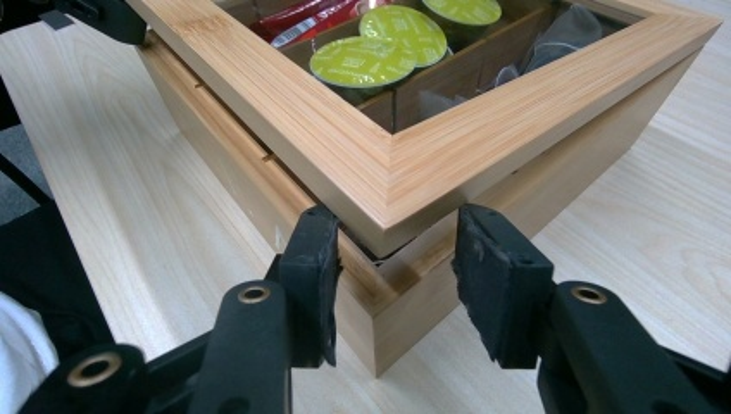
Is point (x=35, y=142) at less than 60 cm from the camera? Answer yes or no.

yes

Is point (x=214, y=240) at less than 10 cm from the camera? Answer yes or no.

no

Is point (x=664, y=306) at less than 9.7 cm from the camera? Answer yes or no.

no

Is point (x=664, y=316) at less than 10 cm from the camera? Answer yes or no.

no

